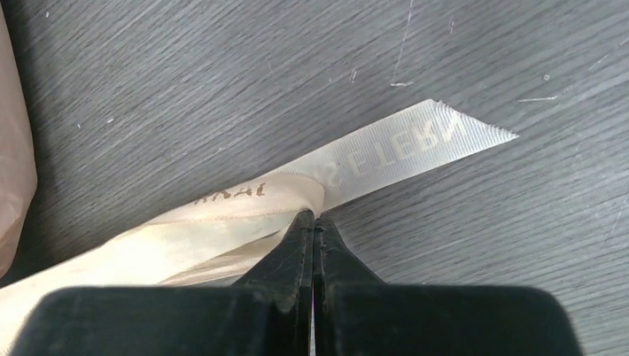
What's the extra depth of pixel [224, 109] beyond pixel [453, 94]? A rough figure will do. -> Roughly 32 millimeters farther from the camera.
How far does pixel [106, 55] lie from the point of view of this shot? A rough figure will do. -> Around 189 millimeters.
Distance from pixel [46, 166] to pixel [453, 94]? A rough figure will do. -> approx 214 millimeters
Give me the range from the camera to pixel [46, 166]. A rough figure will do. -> Depth: 214 millimeters.
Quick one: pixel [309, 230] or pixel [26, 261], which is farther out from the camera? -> Pixel [26, 261] lies farther out.
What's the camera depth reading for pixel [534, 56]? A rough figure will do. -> About 129 millimeters from the camera.
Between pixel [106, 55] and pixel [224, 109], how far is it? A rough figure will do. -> About 71 millimeters, straight-line.
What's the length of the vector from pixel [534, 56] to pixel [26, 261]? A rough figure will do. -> About 284 millimeters, straight-line.
